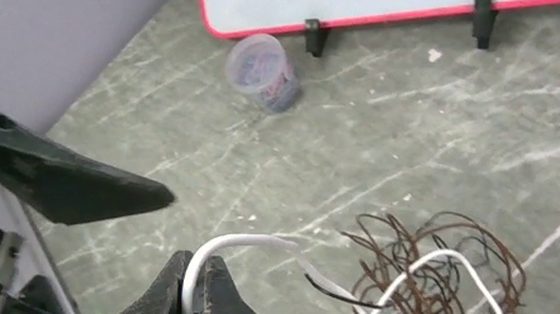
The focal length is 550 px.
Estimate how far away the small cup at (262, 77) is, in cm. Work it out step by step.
Actual size ≈ 7.9 cm
Edges: (243, 39), (279, 111)
Size in pixels = sqrt((279 - 243)^2 + (111 - 39)^2) = 80 px
Depth = focal length * actual size / size in pixels = 550 * 7.9 / 80 = 54.3 cm
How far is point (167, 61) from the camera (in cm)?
65.5
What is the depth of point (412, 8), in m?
0.48
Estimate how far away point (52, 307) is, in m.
0.60
